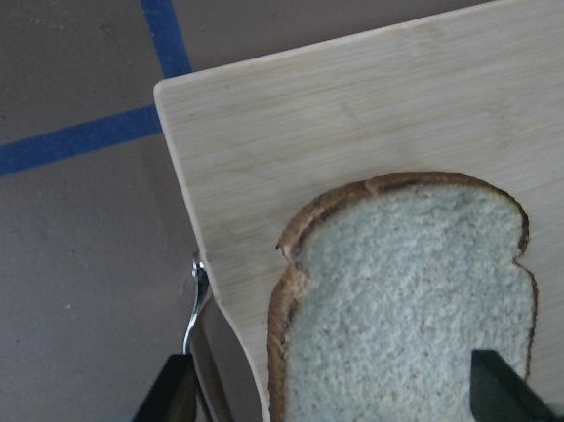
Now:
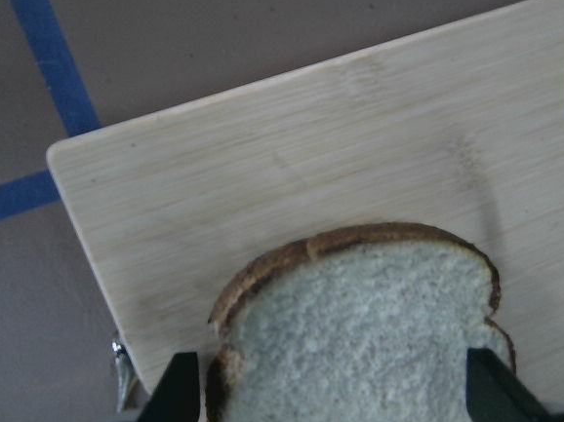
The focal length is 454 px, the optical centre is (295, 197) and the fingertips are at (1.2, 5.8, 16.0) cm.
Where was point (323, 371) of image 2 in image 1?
[373, 295]
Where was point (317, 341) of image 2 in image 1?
[370, 267]
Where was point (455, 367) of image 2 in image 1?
[485, 301]
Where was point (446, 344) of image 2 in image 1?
[479, 279]
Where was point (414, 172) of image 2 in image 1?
[460, 128]
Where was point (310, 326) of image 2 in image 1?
[366, 254]
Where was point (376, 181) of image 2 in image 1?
[427, 134]
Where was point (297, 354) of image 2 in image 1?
[353, 278]
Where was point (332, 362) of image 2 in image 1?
[381, 287]
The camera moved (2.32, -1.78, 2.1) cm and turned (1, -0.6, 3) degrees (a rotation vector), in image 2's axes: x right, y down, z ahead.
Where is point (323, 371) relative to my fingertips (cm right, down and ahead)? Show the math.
In image 1: (373, 295)
Lens distortion: small
With the camera's turn undone = (373, 295) rotated by (-1, 0.6, -3) degrees = (383, 299)
Disparity in y = 299 - 371 = -72 px
Pixels from centre = 299 - 197 = 102 px
Depth = (focal length * move down - pixels from centre * move ahead) / disparity = (454 * (-1.78) - 102 * 2.1) / (-72) = (-808.12 - 214.2) / (-72) = -1022.32 / (-72) = 14.2 cm
Right of the camera = (x - centre x) * depth / focal length = (323 - 295) * 14.2 / 454 = 0.9 cm
Down from the camera = (y - centre y) * depth / focal length = (371 - 197) * 14.2 / 454 = 5.4 cm
From the fingertips = (right, down, depth) - fingertips = (0.9, 5.4, 14.2) - (1.2, 5.8, 16.0) = (-0.3, -0.4, -1.8) cm
Would closing now pinch that exact spot? yes
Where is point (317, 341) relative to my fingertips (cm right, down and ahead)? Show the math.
In image 1: (370, 267)
Lens distortion: small
With the camera's turn undone = (370, 267) rotated by (-1, 0.6, -3) degrees = (379, 271)
Disparity in y = 271 - 341 = -70 px
Pixels from centre = 271 - 197 = 74 px
Depth = (focal length * move down - pixels from centre * move ahead) / disparity = (454 * (-1.78) - 74 * 2.1) / (-70) = (-808.12 - 155.4) / (-70) = -963.52 / (-70) = 13.8 cm
Right of the camera = (x - centre x) * depth / focal length = (317 - 295) * 13.8 / 454 = 0.7 cm
Down from the camera = (y - centre y) * depth / focal length = (341 - 197) * 13.8 / 454 = 4.4 cm
From the fingertips = (right, down, depth) - fingertips = (0.7, 4.4, 13.8) - (1.2, 5.8, 16.0) = (-0.5, -1.4, -2.2) cm
Would closing now pinch that exact spot? maybe
